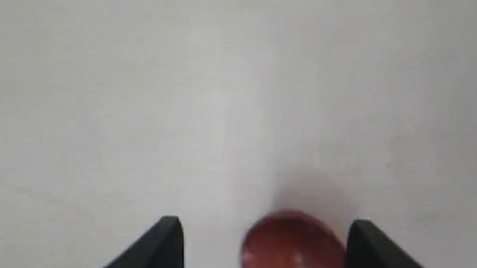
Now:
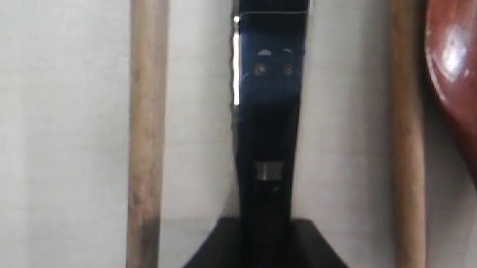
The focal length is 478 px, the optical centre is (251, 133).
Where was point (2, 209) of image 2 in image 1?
out of view
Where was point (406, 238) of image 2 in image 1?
out of view
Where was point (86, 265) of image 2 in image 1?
out of view
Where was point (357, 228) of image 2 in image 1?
out of view
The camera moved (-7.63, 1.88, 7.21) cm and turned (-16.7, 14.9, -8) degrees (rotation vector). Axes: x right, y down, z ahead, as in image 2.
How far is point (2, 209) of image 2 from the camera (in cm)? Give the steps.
In image 1: out of view, so can't triangulate
Depth by eye ≈ 11.4 cm
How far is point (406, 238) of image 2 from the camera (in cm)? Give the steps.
In image 1: out of view, so can't triangulate
Depth by eye ≈ 11.1 cm
